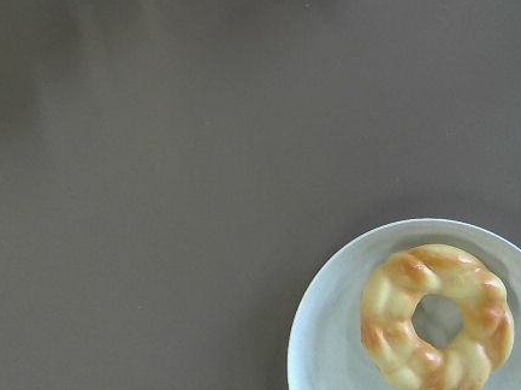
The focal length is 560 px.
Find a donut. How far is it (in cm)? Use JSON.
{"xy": [425, 370], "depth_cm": 38.0}
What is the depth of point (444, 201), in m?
0.42
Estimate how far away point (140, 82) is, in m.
0.45
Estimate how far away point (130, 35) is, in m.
0.45
